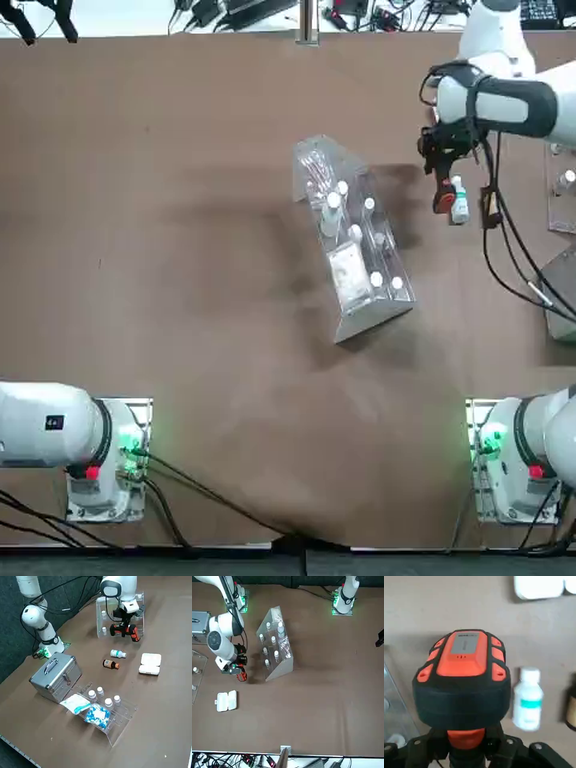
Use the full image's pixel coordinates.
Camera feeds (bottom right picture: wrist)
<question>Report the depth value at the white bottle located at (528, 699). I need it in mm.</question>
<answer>around 240 mm</answer>
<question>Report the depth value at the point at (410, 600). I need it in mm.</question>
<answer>around 239 mm</answer>
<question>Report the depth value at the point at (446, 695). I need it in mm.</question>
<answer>around 74 mm</answer>
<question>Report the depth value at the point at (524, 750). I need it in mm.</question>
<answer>around 98 mm</answer>
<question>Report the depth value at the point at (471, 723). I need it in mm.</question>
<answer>around 79 mm</answer>
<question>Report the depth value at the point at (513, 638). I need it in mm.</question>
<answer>around 254 mm</answer>
